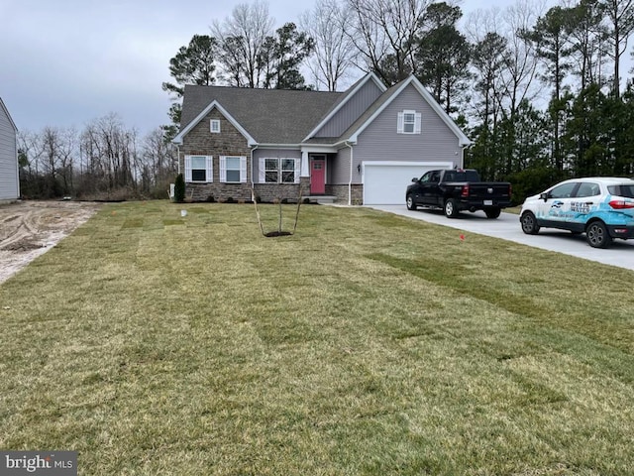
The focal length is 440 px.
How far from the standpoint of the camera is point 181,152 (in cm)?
2267

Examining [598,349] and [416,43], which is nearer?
[598,349]

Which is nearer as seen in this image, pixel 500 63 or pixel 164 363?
pixel 164 363

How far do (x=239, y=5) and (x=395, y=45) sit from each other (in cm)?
1328

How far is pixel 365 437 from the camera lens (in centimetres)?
261

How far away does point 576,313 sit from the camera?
16.6ft

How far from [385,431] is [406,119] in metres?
21.0

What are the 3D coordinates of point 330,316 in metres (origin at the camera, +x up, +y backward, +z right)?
(-0.87, -4.90, 0.15)

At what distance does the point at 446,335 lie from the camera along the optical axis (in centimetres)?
434

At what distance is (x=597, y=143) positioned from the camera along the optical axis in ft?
72.6

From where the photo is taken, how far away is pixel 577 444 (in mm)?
2529

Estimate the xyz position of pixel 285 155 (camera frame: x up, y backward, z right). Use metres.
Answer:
(4.53, -24.17, -1.71)

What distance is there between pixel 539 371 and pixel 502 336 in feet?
2.61

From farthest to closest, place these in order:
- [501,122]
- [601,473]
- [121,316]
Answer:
[501,122] > [121,316] > [601,473]

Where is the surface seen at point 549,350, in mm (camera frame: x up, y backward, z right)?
(-1006, -3953, 2079)

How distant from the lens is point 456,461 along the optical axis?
2387 mm

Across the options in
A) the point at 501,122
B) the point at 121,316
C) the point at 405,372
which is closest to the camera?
the point at 405,372

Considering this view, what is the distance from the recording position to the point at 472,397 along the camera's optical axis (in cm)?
310

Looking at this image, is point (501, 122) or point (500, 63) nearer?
point (501, 122)

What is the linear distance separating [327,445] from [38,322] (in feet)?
12.1

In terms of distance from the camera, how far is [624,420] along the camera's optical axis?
2.79m

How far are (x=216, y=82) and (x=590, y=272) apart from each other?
34.5m

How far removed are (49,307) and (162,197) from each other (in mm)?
23121
